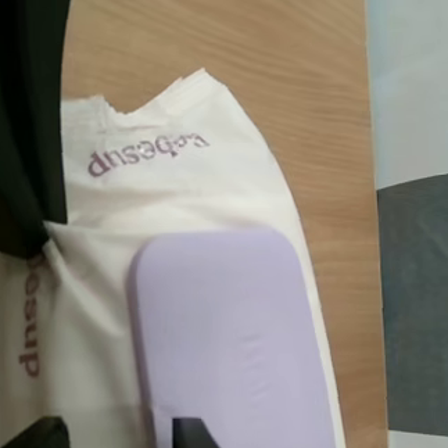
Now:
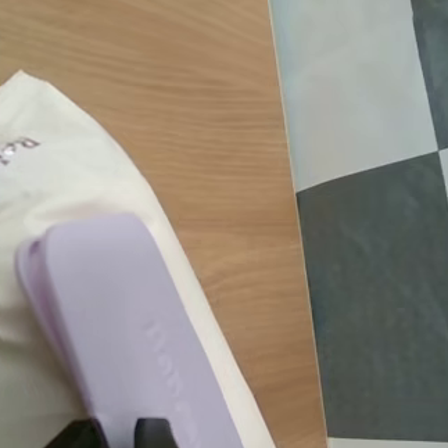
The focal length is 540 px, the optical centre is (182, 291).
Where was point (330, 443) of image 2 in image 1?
[391, 435]
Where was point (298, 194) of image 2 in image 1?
[379, 192]
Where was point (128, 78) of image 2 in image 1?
[241, 62]
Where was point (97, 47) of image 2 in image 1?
[217, 30]
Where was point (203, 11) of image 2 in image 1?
[308, 5]
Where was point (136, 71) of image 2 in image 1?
[248, 56]
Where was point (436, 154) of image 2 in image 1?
out of view
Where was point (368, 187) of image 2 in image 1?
out of view
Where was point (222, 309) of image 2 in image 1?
hidden
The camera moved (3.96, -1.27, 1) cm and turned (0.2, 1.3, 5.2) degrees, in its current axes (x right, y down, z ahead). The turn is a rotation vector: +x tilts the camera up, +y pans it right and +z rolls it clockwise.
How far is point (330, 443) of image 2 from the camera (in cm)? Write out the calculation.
Same point in image 1: (391, 435)
Lens distortion: small
Without the rotation = (391, 435) rotated by (-0.2, -1.3, -5.2) degrees = (389, 417)
Parallax in x = 389 - 330 = 59 px
Pixels from centre = 389 - 182 = 207 px
Depth = (focal length × move right - pixels from centre × move ahead) / parallax = (540 × 3.96 - 207 × 1) / 59 = (2138.4 - 207) / 59 = 1931.4 / 59 = 32.7 cm
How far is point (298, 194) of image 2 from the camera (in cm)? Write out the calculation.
Same point in image 1: (379, 192)
Lens distortion: small
Without the rotation = (379, 192) rotated by (-0.2, -1.3, -5.2) degrees = (356, 178)
Parallax in x = 356 - 298 = 58 px
Pixels from centre = 356 - 182 = 174 px
Depth = (focal length × move right - pixels from centre × move ahead) / parallax = (540 × 3.96 - 174 × 1) / 58 = (2138.4 - 174) / 58 = 1964.4 / 58 = 33.9 cm
